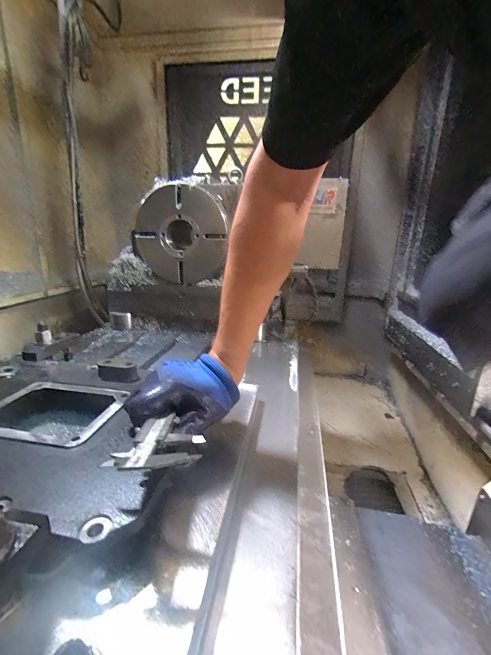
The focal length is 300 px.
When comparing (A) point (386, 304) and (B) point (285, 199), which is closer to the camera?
(B) point (285, 199)

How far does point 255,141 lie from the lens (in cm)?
137.9

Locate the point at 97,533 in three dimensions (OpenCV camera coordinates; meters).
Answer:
(-0.108, 0.150, 0.218)

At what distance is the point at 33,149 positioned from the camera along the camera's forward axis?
1.08m

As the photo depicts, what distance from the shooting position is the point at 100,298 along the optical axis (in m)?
1.48

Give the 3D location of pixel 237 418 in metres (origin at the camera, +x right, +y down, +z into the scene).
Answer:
(-0.012, 0.126, 0.415)

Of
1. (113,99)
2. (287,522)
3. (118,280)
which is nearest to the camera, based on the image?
(287,522)

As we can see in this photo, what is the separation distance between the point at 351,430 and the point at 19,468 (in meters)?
1.26

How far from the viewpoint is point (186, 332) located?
2.819 feet

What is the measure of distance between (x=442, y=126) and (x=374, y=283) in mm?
651

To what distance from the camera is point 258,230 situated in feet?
1.09

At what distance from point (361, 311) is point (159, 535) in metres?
1.49

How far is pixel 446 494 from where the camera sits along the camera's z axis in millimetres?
970

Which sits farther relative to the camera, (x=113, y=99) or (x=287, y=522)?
(x=113, y=99)

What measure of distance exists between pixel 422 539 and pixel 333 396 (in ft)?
2.75

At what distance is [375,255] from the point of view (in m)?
1.47

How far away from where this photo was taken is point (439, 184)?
1.10 meters

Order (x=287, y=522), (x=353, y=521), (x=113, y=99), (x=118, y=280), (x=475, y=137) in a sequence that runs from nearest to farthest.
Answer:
(x=287, y=522), (x=353, y=521), (x=118, y=280), (x=475, y=137), (x=113, y=99)

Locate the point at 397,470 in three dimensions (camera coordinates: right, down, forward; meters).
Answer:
(0.559, 0.526, 1.105)

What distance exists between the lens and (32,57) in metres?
1.03

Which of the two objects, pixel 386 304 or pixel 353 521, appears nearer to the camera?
pixel 353 521

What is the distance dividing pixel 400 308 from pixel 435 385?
0.49m

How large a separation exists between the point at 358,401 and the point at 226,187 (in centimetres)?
117.5
